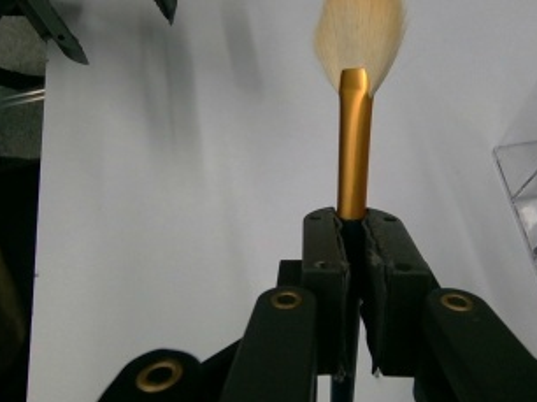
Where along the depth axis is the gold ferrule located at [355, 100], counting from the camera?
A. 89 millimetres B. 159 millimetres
A

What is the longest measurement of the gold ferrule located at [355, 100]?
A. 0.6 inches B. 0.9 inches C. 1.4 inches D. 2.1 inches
C

